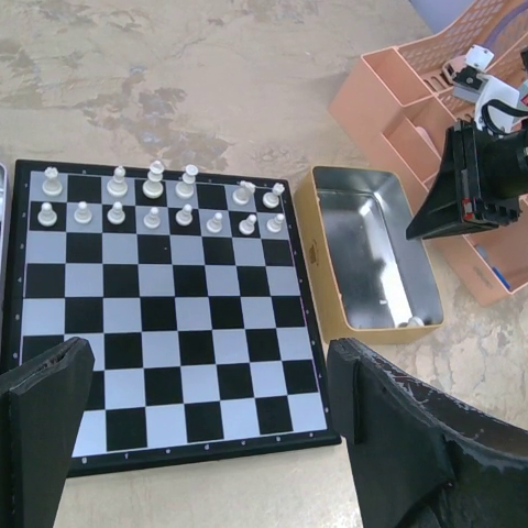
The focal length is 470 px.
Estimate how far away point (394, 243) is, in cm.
54.5
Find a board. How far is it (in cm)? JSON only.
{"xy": [183, 297], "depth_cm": 43.2}
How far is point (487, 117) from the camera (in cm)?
44.0
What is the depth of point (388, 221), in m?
0.558
